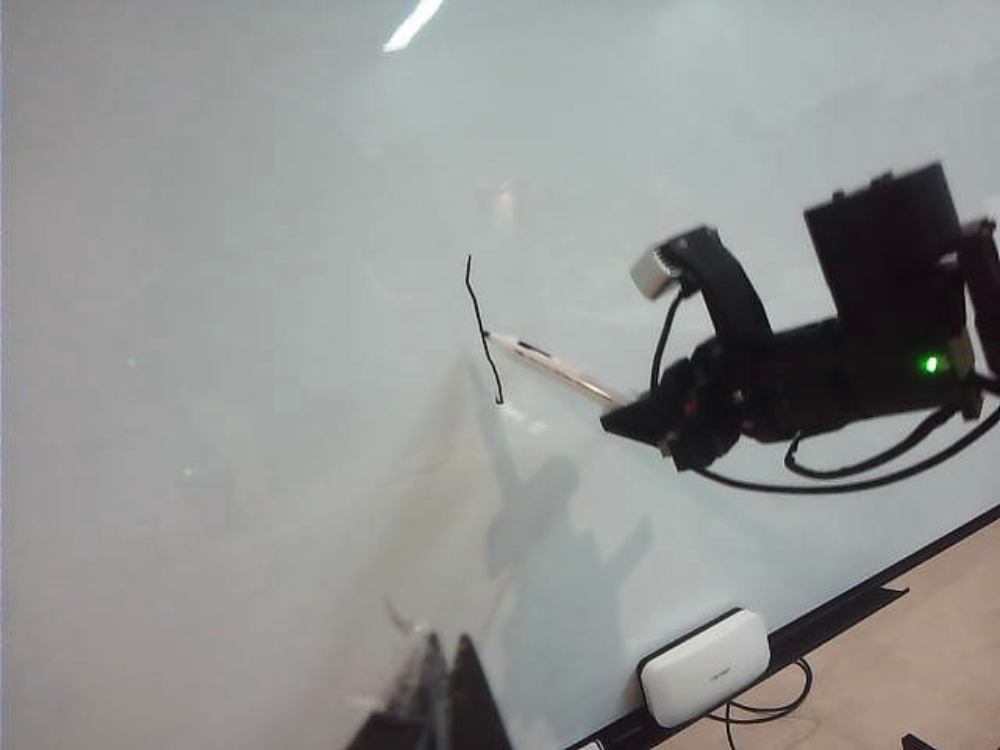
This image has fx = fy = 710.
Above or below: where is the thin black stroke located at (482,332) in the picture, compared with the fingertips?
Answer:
above
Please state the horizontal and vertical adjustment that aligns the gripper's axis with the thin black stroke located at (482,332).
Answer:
left: 0.019 m; down: 0.152 m
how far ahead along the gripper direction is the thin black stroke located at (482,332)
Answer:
0.423 m
